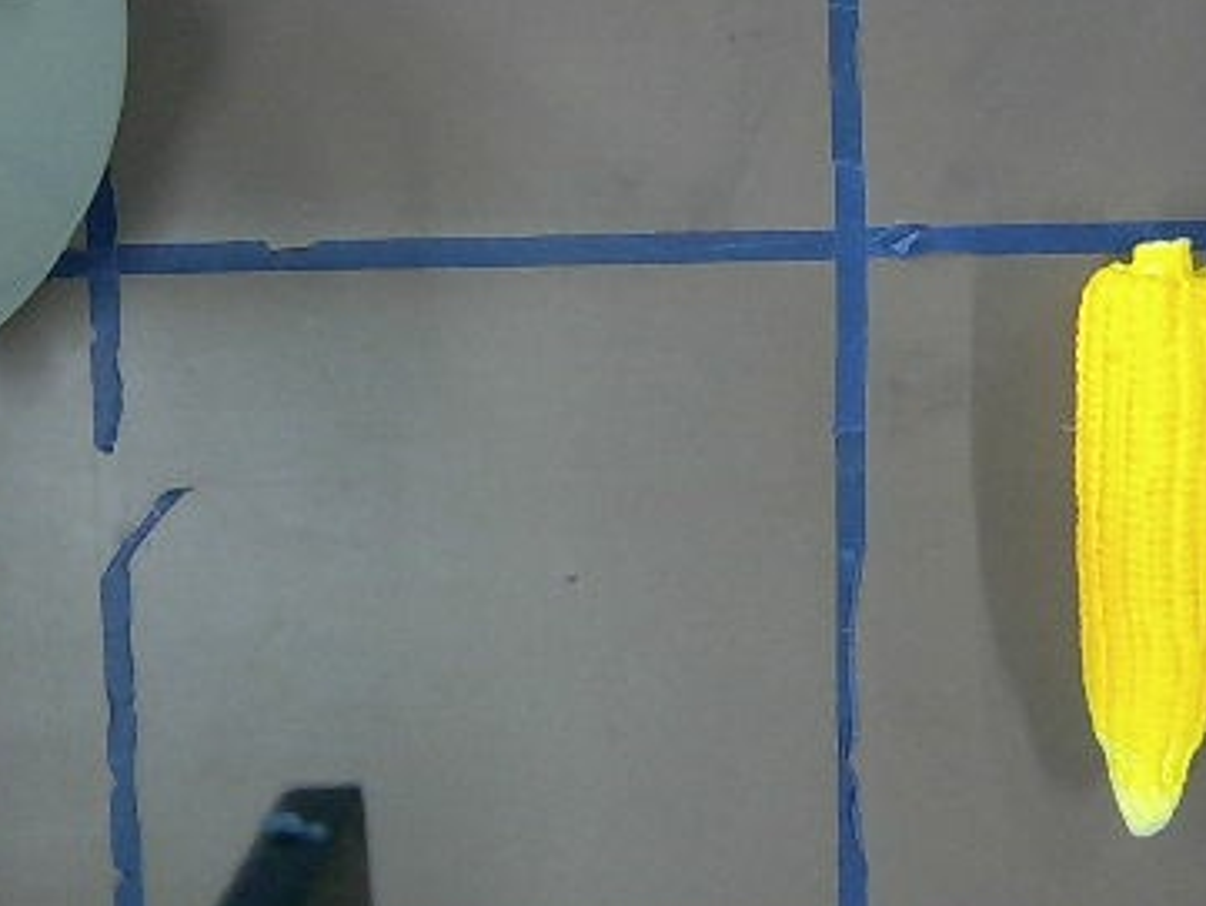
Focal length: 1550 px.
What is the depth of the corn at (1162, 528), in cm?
48.8
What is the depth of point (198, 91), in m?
0.499
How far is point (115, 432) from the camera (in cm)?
50.8
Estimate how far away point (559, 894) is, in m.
0.518
